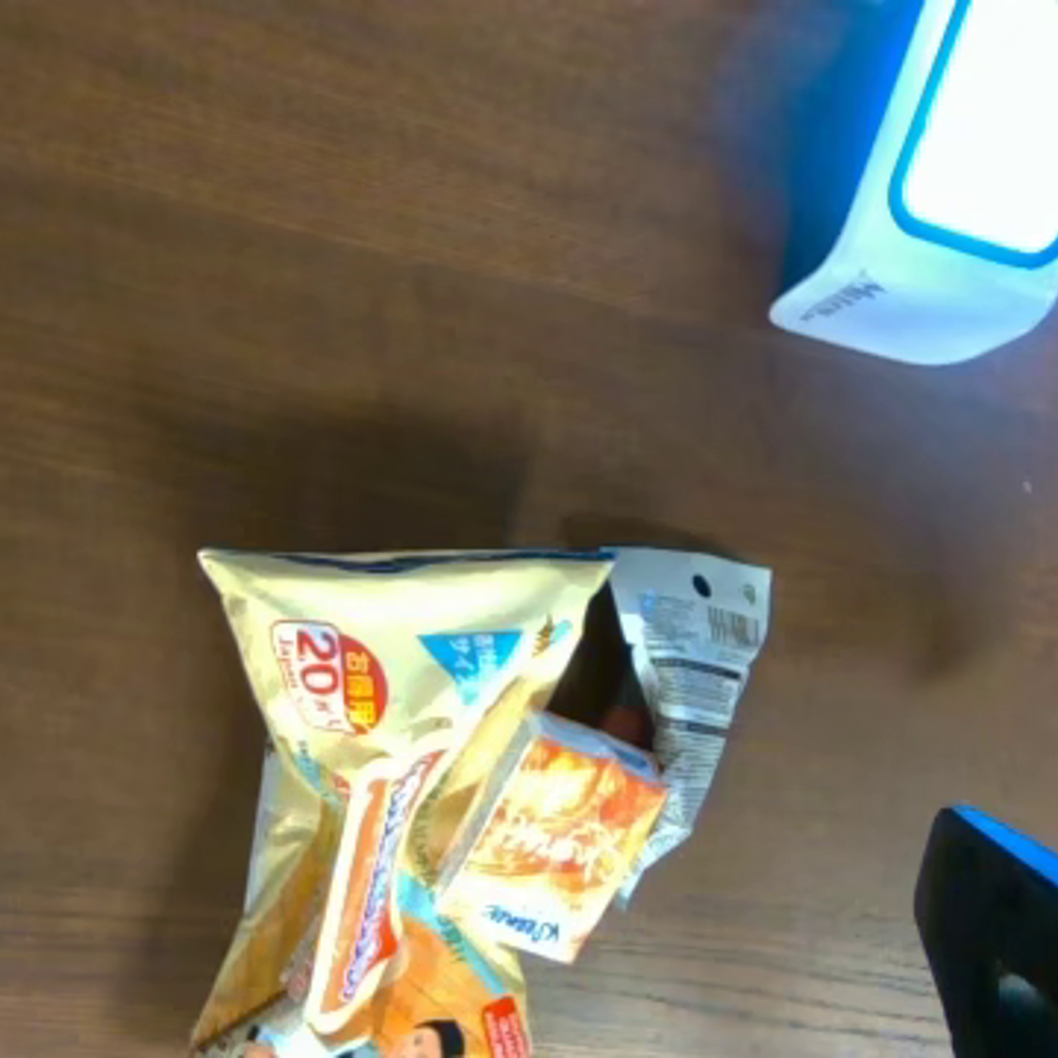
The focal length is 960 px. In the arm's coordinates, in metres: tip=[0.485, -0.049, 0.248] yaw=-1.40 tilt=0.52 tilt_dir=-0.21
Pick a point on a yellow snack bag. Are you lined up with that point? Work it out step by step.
Yellow snack bag: at (407, 648)
Where the gripper would land: (322, 663)
Error right in the picture ≈ 0.025 m
Error up in the picture ≈ 0.004 m
Picture right, in the arm's axes = (cos(yaw), sin(yaw)) = (cos(-1.40), sin(-1.40)) = (0.170, -0.985)
Picture up, in the arm's axes = (-sin(yaw), cos(yaw)) = (0.985, 0.170)
Move = error right * picture right + error up * picture up = 0.025 * (0.170, -0.985) + 0.004 * (0.985, 0.170) = (0.008, -0.024) m
Goal = tip + move = (0.485, -0.049) + (0.008, -0.024) = (0.493, -0.073) m
Length of the move = sqrt(0.008^2 + (-0.024)^2) = 0.025 m
Lined up (within 0.02 m)? 0.025 >= 0.02, so no
